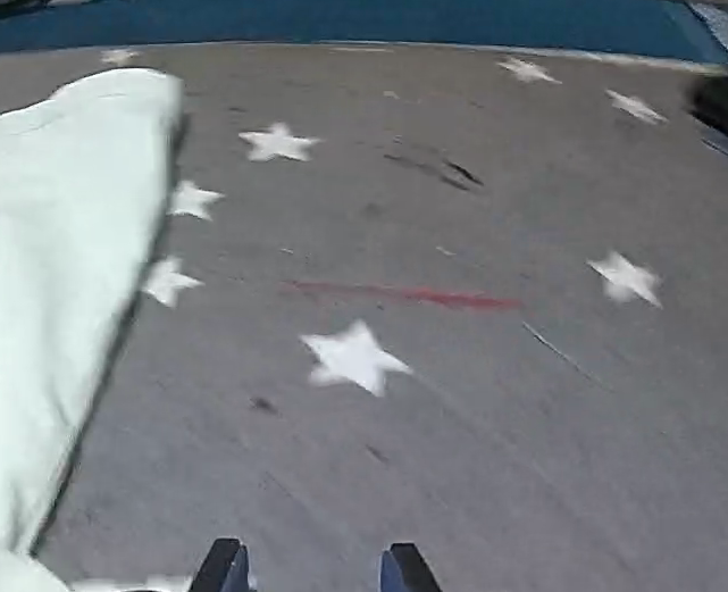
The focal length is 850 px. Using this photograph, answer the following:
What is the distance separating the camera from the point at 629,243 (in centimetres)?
29.4

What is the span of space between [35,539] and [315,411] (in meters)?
0.083

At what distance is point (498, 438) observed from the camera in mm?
225

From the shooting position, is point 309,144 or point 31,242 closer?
point 31,242

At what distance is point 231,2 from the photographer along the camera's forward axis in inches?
51.37

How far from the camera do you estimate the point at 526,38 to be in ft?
4.067

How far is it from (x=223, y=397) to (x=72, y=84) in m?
0.196

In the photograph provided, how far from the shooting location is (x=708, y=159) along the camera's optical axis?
1.118 feet

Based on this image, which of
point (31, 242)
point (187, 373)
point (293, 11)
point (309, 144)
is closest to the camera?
point (187, 373)

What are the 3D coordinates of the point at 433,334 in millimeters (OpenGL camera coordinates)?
(21, -12, -255)

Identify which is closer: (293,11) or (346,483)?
(346,483)

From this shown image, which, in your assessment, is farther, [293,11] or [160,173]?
[293,11]

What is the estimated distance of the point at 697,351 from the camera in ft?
0.827

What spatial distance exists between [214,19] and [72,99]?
0.980m

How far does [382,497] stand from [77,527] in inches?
3.09

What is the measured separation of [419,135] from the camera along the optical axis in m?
0.347

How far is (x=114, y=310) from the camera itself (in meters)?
0.257

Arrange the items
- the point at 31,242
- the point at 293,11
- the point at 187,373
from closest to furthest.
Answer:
the point at 187,373 → the point at 31,242 → the point at 293,11

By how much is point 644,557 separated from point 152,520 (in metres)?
0.124

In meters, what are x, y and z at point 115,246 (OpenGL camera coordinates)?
(-0.083, 0.017, -0.274)

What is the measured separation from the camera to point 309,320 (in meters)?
0.260

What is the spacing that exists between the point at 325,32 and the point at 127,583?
113.2cm

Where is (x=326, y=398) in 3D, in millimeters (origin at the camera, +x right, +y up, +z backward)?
(-10, -29, -236)
